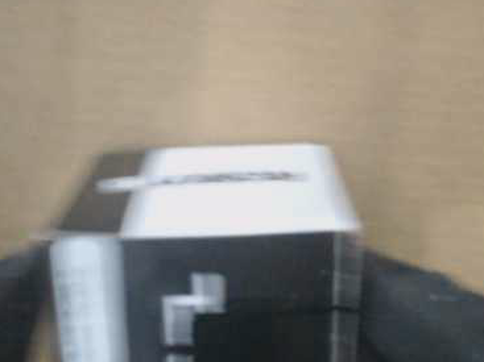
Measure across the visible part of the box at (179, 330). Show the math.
Real size ≈ 4.5 cm
Endpoints: (59, 334), (357, 326)
Apparent size = √((357 - 59)² + (334 - 326)²) = 298 px
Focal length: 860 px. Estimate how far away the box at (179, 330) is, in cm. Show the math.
Depth = focal length · real size / apparent size = 860 · 4.5 / 298 = 13.0 cm
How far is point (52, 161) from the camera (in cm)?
17.8
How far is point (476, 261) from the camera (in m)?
0.177
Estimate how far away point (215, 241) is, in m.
0.123
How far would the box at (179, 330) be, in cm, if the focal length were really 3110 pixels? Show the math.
Depth = focal length · real size / apparent size = 3110 · 4.5 / 298 = 47.0 cm
